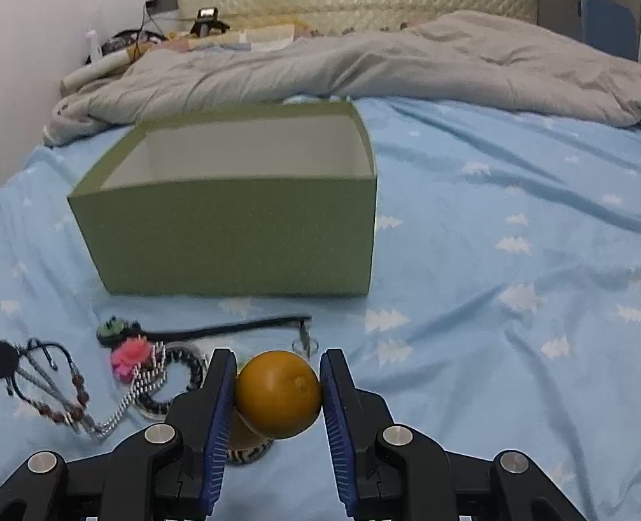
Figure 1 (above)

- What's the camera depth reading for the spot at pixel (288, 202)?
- Approx. 10.4in
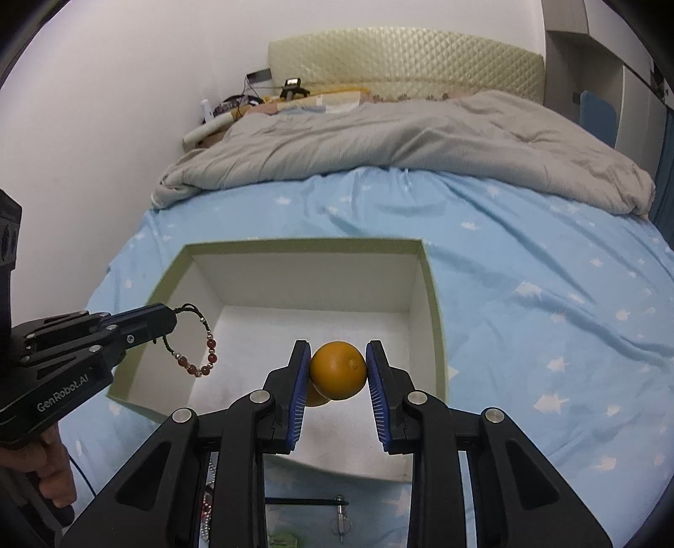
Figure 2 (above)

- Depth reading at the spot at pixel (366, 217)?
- Approx. 15.8in
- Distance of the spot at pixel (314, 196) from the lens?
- Approx. 18.9in
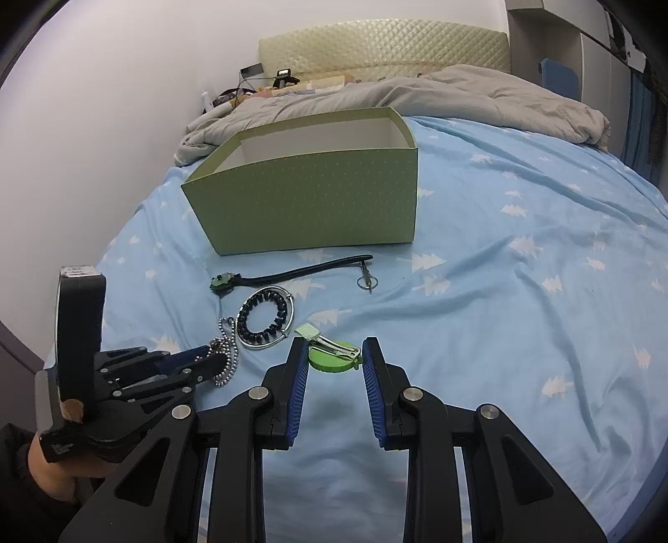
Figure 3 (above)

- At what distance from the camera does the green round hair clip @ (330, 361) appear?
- Approx. 4.4in
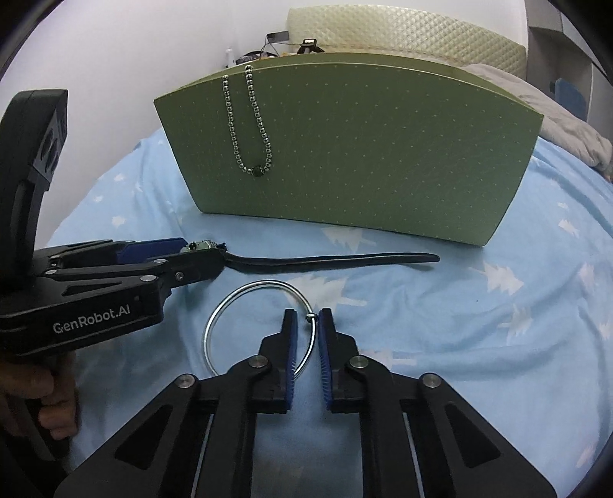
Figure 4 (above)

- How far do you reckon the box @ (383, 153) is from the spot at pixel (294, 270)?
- Approx. 3.3in
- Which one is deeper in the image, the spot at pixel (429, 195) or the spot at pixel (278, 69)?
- The spot at pixel (429, 195)
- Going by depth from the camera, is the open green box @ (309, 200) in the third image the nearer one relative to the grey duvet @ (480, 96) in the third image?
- Yes
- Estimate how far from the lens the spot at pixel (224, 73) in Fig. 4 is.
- Approx. 6.7in
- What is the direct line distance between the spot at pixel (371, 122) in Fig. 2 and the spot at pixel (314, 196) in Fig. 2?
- Approx. 11.0in
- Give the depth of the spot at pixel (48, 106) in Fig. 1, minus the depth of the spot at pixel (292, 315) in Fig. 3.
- 37.7in
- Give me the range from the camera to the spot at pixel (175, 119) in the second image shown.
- Approx. 39.7in
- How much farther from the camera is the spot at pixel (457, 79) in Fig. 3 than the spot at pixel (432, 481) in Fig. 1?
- 28.7in
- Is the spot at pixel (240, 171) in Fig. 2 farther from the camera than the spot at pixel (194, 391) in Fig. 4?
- Yes
